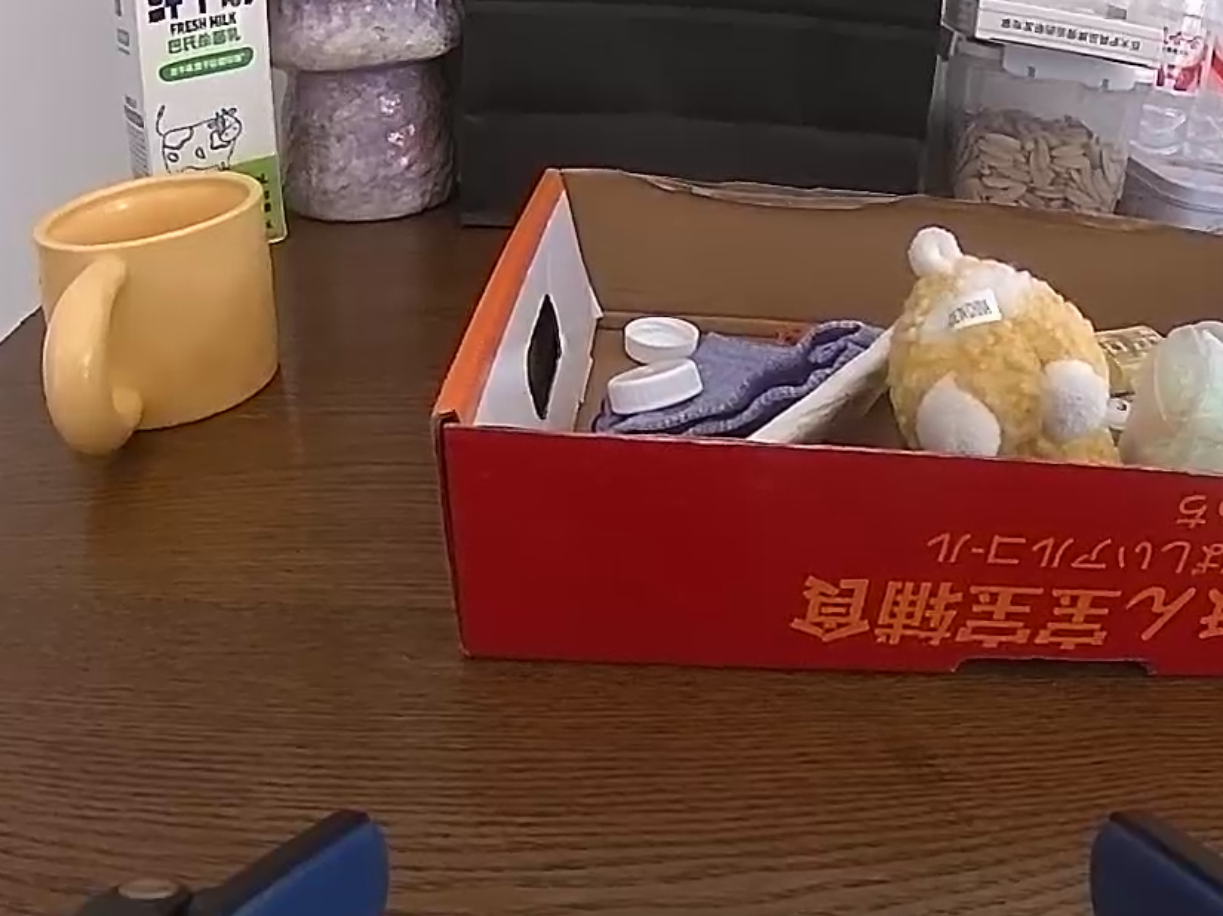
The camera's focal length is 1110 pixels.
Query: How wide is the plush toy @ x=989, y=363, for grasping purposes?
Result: 5.1 cm
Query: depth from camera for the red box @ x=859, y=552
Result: 26.5 cm
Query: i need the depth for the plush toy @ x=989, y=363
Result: 24.6 cm
